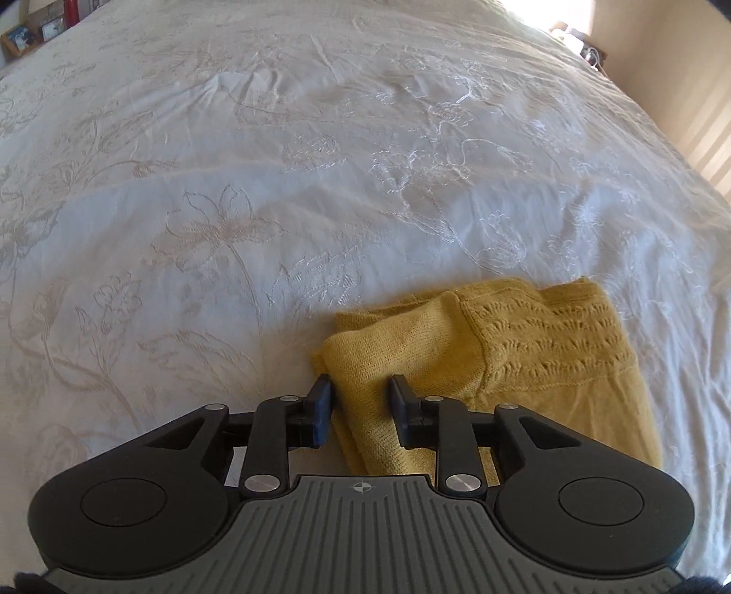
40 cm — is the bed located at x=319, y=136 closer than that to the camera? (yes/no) Yes.
